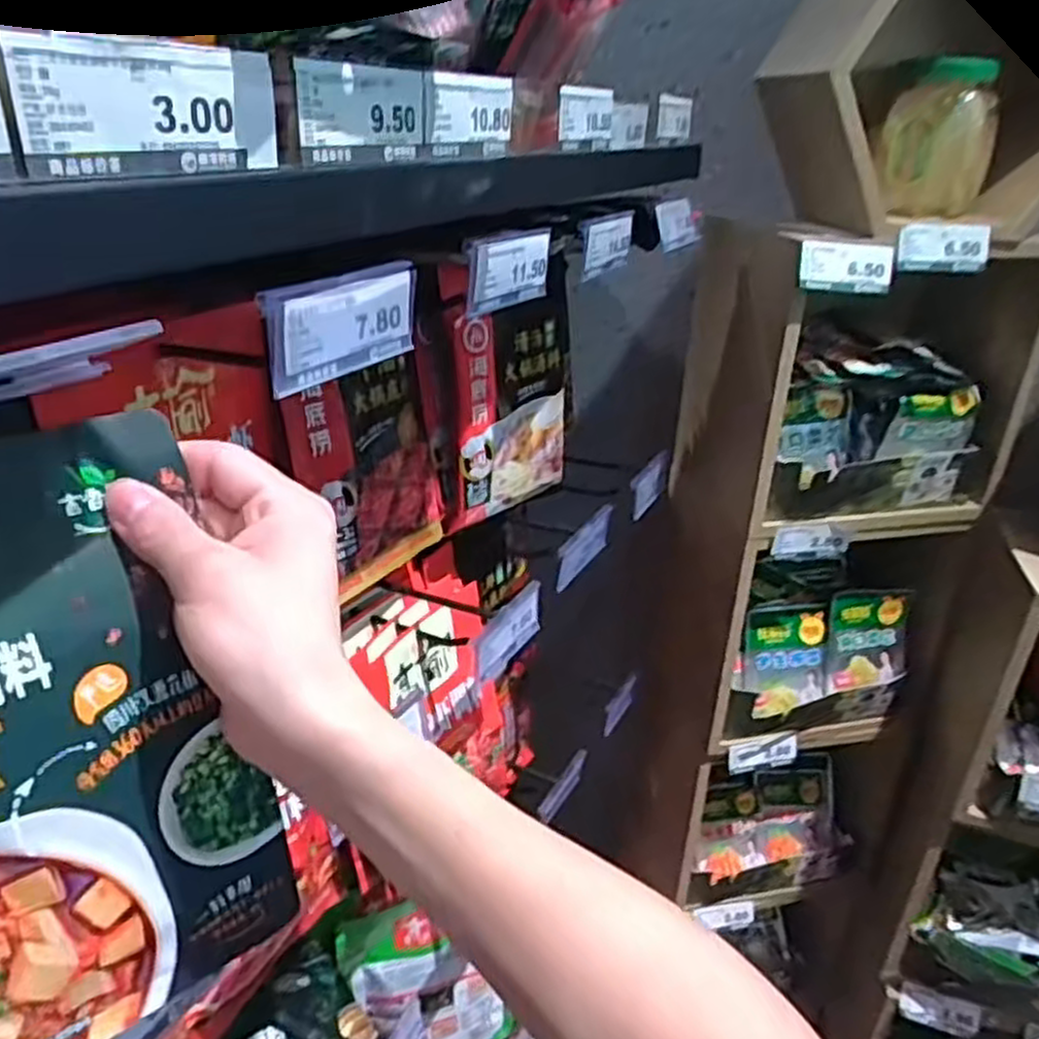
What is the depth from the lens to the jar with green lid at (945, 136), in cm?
78.1
